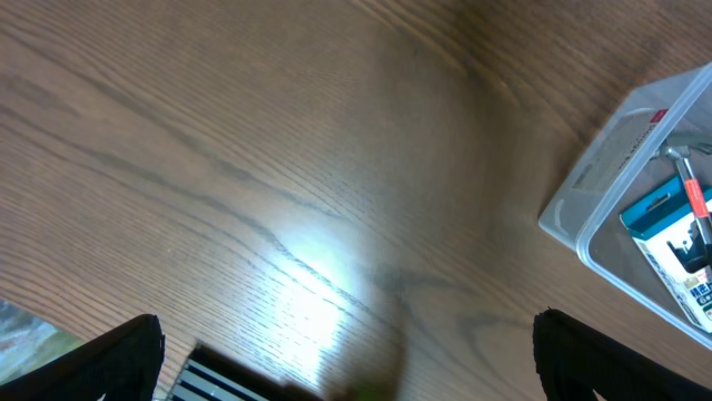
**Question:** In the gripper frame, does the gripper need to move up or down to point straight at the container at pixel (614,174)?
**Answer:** down

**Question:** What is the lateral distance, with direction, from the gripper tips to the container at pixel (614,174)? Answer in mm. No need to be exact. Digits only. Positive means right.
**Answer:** 198

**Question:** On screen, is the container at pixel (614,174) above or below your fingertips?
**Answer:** above

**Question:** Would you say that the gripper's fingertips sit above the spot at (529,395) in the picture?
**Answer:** yes

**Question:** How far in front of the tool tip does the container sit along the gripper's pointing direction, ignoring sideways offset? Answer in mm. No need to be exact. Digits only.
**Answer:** 186

